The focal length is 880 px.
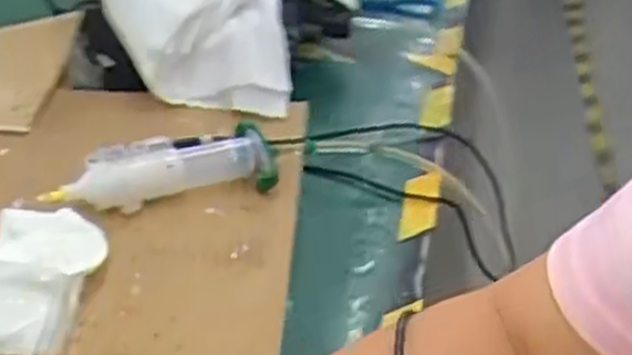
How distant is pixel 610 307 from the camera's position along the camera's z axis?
0.330 meters

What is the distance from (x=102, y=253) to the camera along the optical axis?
0.466m

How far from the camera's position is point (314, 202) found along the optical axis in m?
0.572

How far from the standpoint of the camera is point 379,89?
2.754ft

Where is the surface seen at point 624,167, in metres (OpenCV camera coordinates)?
(0.811, -0.026, 2.315)

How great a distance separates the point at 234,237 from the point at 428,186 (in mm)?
159

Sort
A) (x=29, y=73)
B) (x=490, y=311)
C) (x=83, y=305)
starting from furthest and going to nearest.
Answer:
1. (x=29, y=73)
2. (x=83, y=305)
3. (x=490, y=311)

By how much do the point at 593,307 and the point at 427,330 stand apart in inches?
2.72

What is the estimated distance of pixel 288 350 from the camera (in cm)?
45.0

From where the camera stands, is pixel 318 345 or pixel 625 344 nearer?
pixel 625 344

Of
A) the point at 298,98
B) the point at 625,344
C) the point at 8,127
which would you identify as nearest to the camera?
the point at 625,344

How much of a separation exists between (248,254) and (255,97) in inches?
6.67

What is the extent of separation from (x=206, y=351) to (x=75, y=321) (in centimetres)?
6.9

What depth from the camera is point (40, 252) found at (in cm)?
47.5

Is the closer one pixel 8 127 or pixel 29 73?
pixel 8 127

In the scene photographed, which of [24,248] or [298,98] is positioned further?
[298,98]

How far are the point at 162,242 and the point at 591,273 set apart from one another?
25.8cm

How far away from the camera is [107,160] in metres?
0.528

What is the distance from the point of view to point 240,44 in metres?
0.673

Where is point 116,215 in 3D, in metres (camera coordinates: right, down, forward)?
(-0.119, 0.022, 0.520)

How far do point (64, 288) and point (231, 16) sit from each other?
289 millimetres

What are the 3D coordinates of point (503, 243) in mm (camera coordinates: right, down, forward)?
(150, 53, 702)

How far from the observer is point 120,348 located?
426 mm
